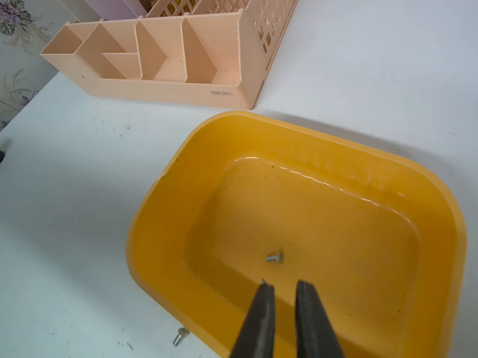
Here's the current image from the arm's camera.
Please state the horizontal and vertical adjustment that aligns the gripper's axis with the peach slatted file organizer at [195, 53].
Left by 114 mm and up by 29 mm.
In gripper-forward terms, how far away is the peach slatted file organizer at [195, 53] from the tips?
313 mm.
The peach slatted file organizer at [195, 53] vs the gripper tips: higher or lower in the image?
Higher.
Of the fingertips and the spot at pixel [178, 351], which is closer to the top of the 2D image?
The fingertips.
